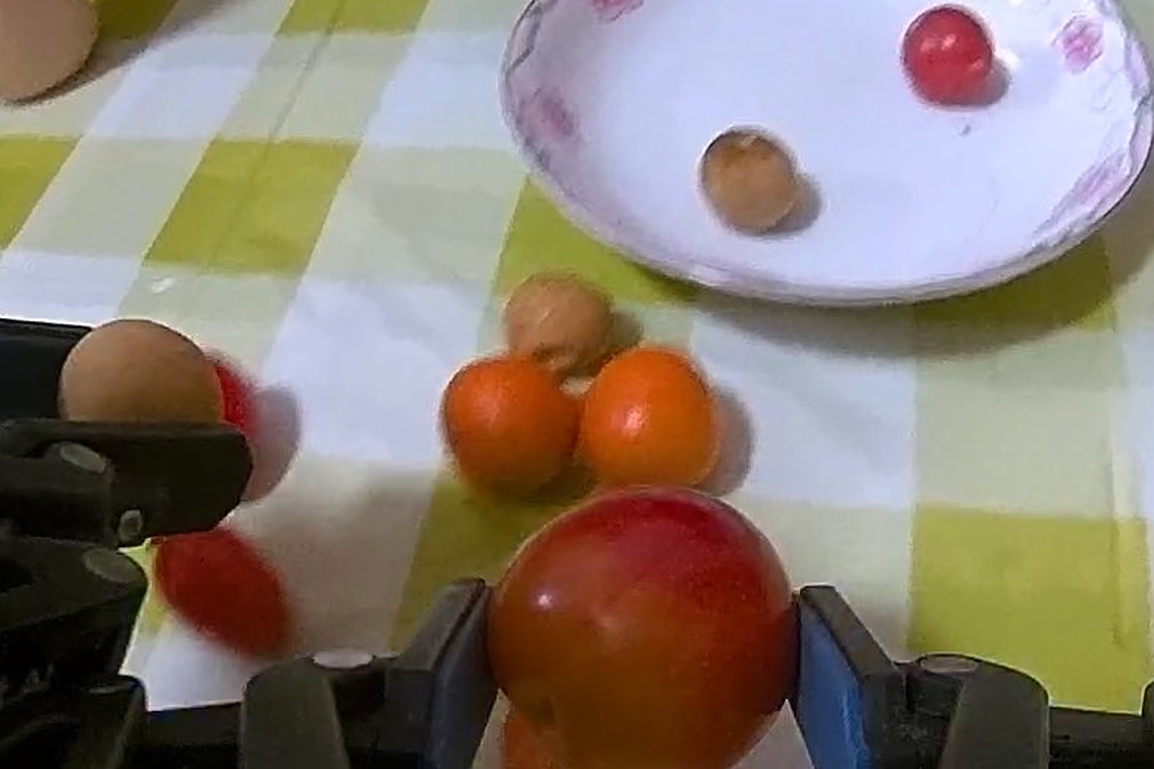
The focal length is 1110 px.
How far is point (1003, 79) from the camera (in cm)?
32.3
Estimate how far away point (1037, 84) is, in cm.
31.8
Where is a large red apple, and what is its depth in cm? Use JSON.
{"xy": [644, 637], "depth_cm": 12.3}
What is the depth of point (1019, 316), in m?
0.281
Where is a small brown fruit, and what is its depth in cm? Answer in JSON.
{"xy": [748, 179], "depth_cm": 28.0}
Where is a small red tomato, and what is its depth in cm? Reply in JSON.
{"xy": [949, 52], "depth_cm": 30.9}
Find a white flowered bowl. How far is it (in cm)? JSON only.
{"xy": [629, 64], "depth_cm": 33.7}
